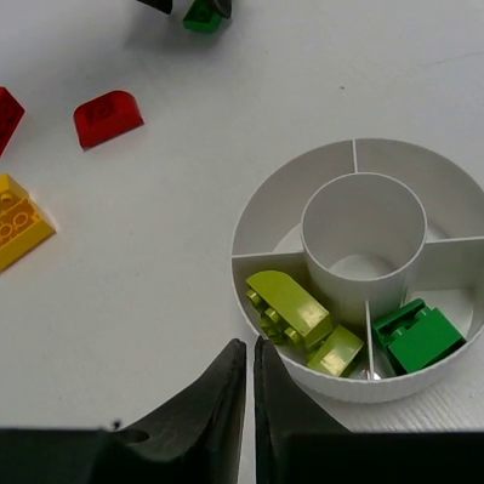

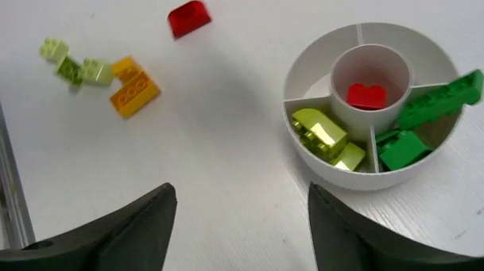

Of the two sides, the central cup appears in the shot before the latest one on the right.
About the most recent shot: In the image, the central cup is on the right.
